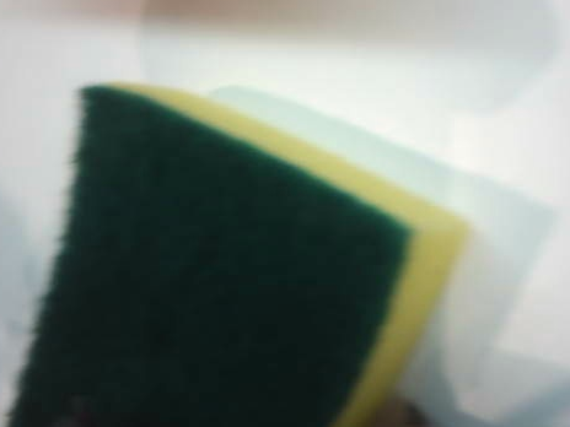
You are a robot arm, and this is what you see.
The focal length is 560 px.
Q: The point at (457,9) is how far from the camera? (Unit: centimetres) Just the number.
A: 9.2
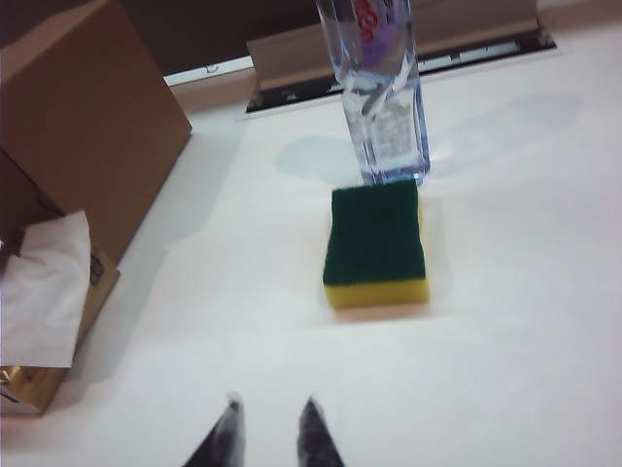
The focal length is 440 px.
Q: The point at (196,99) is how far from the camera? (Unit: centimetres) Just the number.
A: 66.5
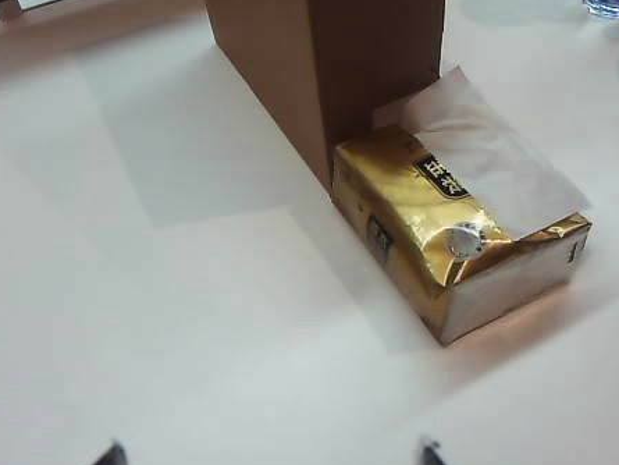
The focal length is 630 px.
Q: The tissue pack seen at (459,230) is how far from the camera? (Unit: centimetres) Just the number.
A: 34.6
